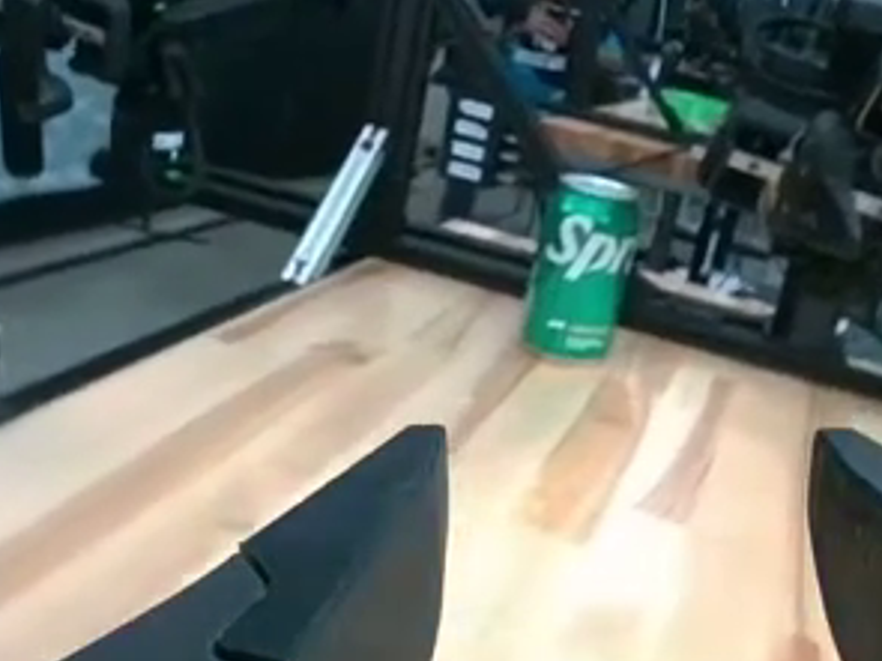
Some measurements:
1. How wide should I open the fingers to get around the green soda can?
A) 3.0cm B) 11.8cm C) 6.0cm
C)
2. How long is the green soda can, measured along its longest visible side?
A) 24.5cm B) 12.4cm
B)
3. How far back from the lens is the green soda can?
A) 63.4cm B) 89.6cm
A)
